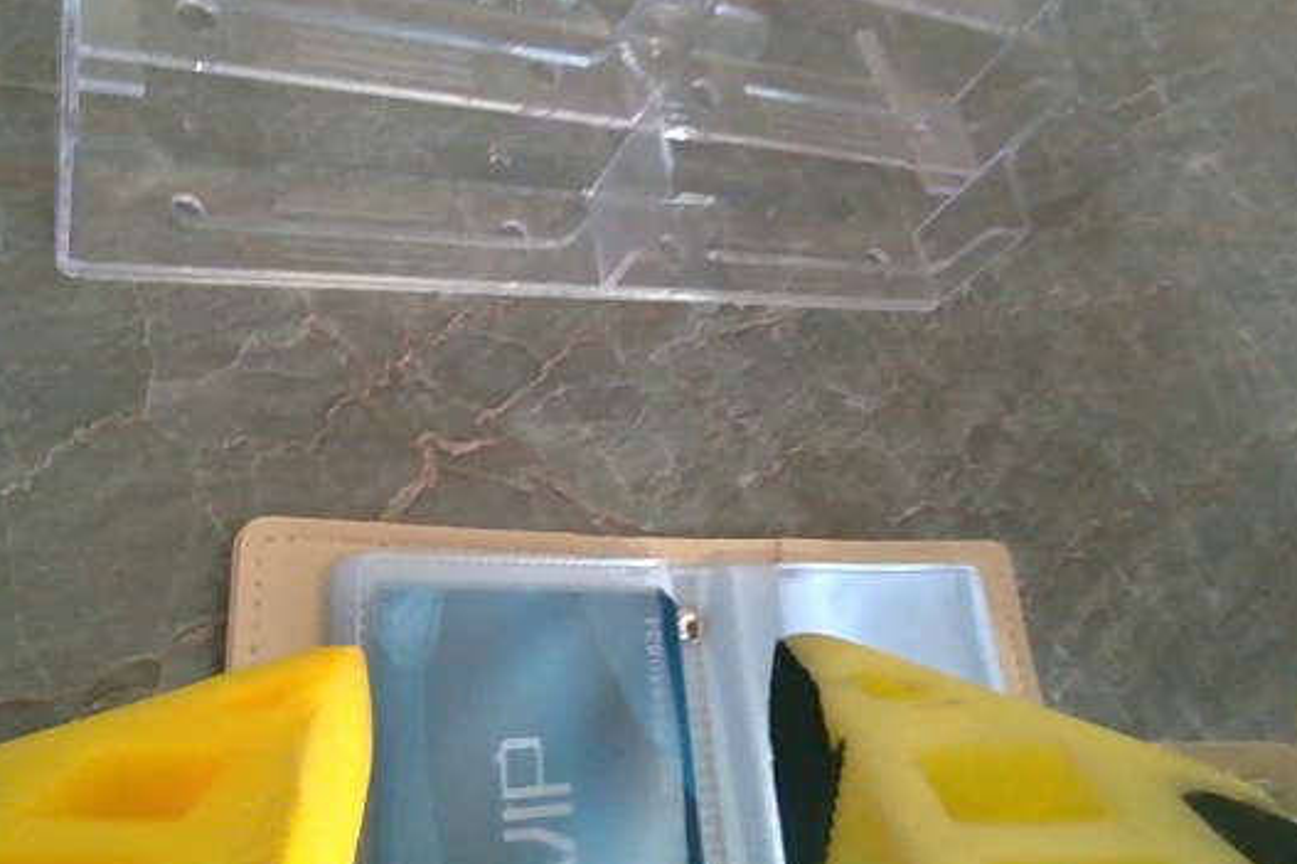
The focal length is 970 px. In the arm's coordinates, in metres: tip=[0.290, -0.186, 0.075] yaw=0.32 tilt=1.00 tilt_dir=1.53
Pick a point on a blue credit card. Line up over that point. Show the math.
Blue credit card: pixel (535, 798)
Where the gripper would land: (390, 727)
Error right in the picture: about 0.022 m
Error up in the picture: about -0.009 m
Picture right, in the arm's axes = (cos(yaw), sin(yaw)) = (cos(0.32), sin(0.32)) = (0.949, 0.315)
Picture up, in the arm's axes = (-sin(yaw), cos(yaw)) = (-0.315, 0.949)
Move = error right * picture right + error up * picture up = 0.022 * (0.949, 0.315) + (-0.009) * (-0.315, 0.949) = (0.024, -0.002) m
New position = tip + move = (0.290, -0.186) + (0.024, -0.002) = (0.314, -0.188) m
Length of the move = sqrt(0.024^2 + (-0.002)^2) = 0.024 m
Already lined up (within 0.02 m)? 0.024 >= 0.02, so no
